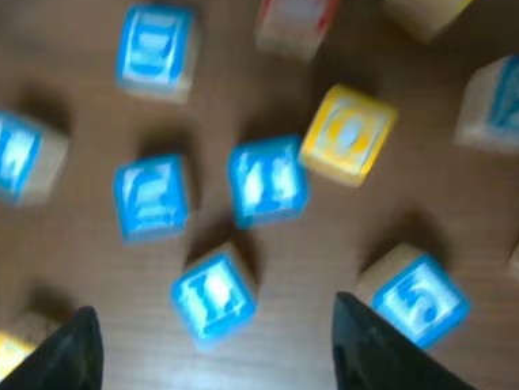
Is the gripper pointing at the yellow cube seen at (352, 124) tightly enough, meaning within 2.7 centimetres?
No

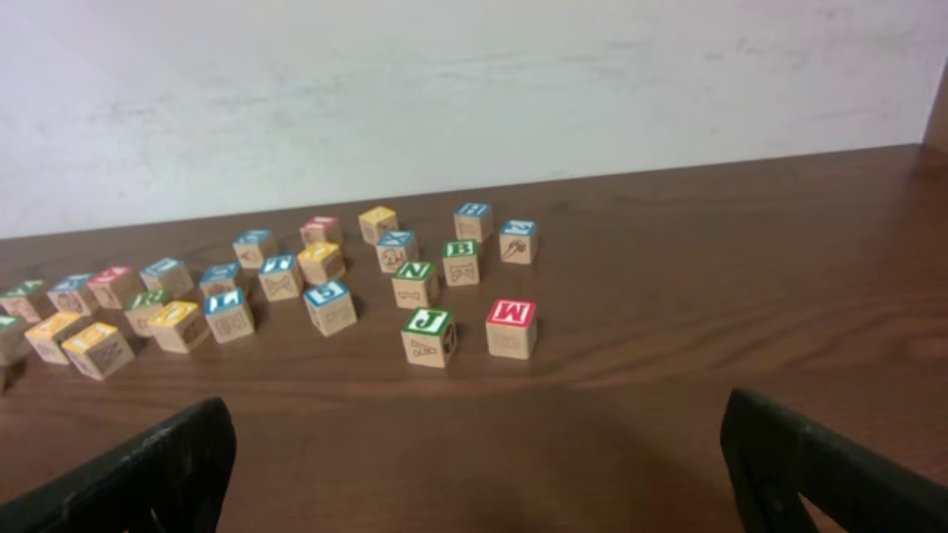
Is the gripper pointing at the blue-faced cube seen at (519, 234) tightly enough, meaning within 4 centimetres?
No

